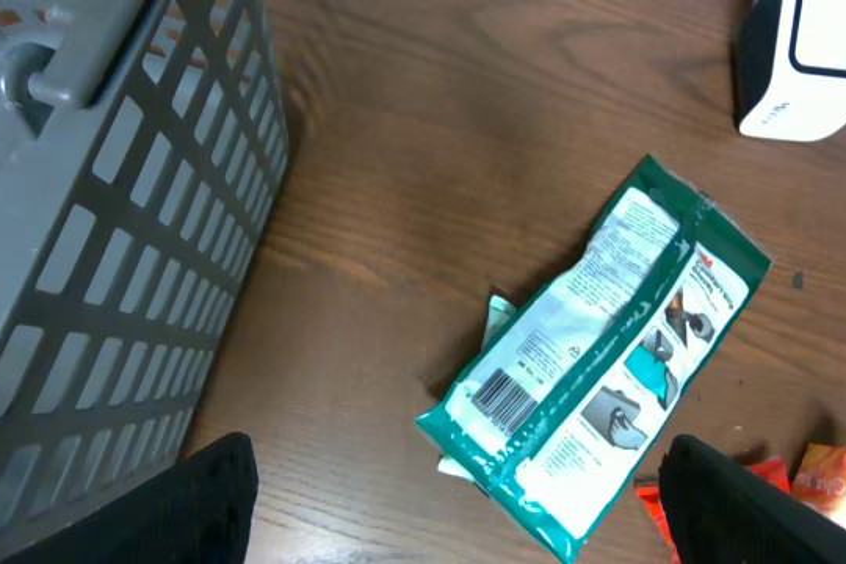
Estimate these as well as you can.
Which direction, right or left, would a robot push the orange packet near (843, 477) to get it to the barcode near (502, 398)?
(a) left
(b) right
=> a
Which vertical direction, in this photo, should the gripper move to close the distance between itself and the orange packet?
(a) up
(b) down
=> b
